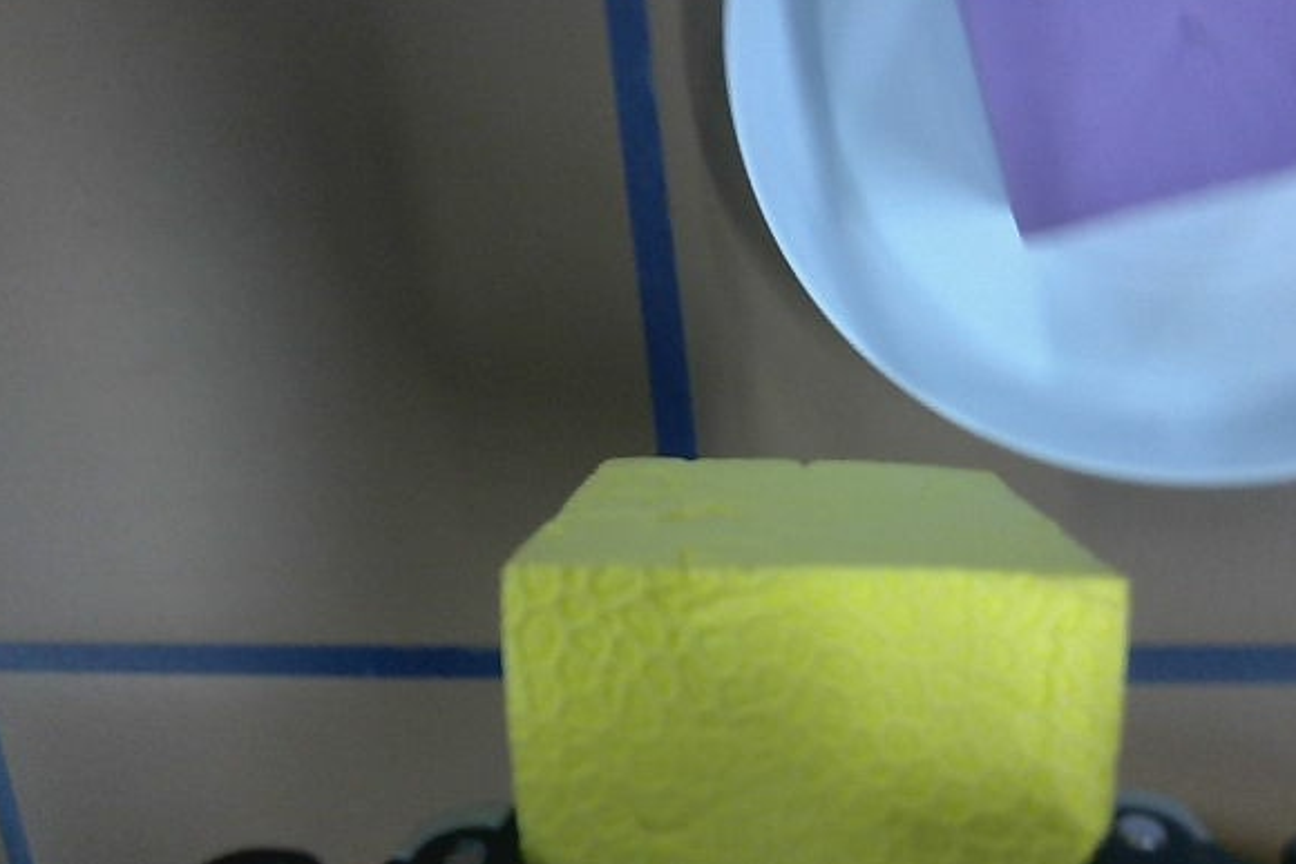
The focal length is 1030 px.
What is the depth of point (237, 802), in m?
0.309
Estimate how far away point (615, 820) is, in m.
0.107
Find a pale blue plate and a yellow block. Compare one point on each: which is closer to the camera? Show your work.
Pale blue plate: pixel (885, 362), depth: about 22.4 cm
Yellow block: pixel (814, 686), depth: about 10.4 cm
Depths: 10.4 < 22.4
Closer to the camera: yellow block
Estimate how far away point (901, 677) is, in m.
0.104
